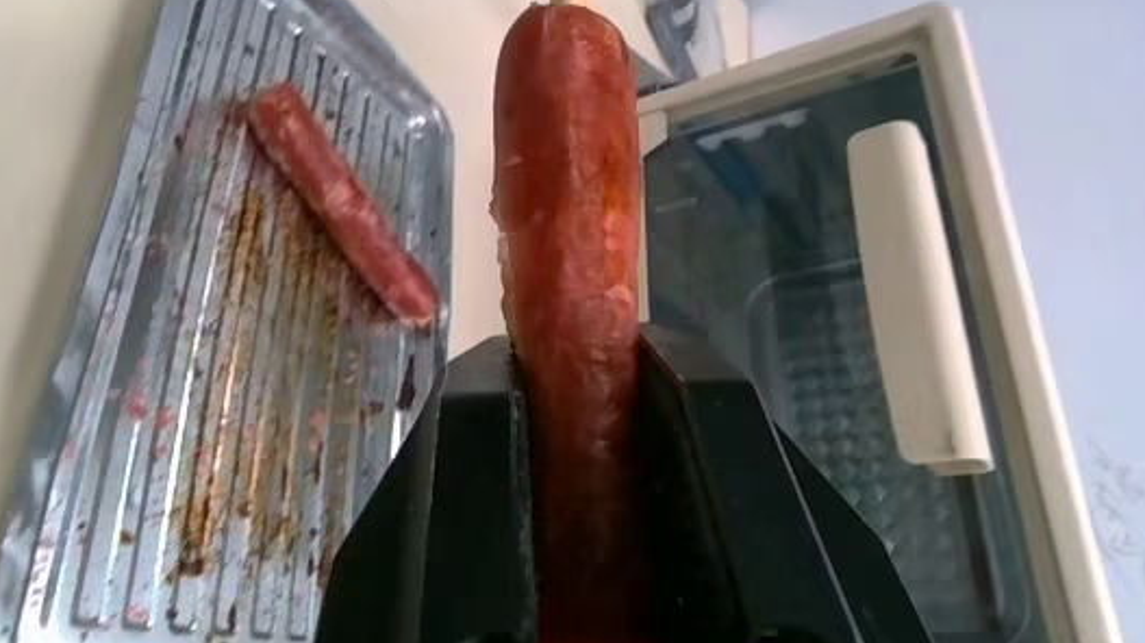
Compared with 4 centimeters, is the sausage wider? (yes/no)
No

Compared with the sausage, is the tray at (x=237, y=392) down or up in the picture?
down

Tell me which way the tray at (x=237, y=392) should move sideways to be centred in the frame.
right

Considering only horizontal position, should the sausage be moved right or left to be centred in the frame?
right

